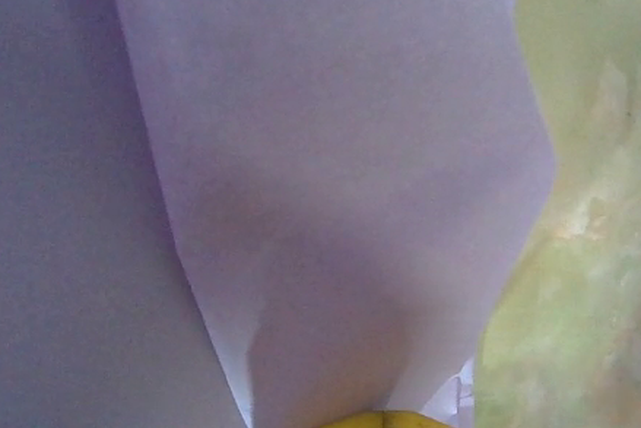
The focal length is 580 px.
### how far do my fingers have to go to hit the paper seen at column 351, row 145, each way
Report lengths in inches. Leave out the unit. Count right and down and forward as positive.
(-0.2, -1.7, +0.2)

